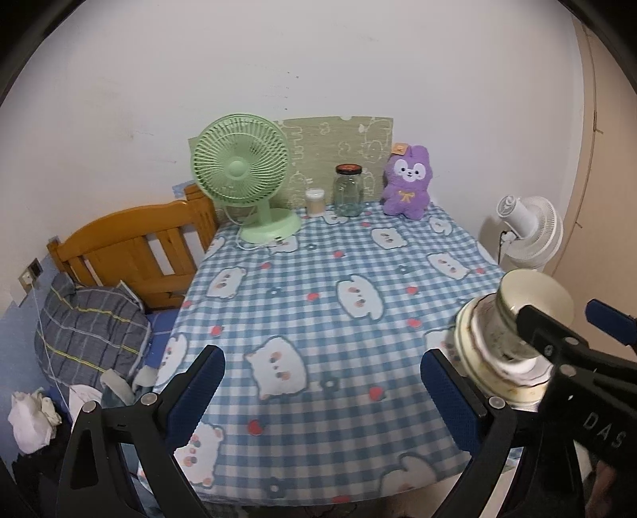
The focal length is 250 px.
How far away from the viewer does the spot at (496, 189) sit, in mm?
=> 734 millimeters
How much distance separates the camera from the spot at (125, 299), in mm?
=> 740 millimeters
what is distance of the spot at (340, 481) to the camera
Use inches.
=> 8.1 inches
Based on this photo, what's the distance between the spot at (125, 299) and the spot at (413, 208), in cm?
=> 107.7 centimeters
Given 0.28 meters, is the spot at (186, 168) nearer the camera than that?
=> No
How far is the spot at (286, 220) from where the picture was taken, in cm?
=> 64.4 centimeters
